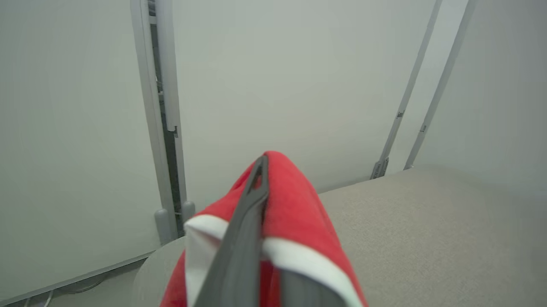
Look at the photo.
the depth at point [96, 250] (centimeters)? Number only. 58.4
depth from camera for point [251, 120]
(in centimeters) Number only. 68.1
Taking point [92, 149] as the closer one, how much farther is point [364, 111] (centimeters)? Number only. 51.8
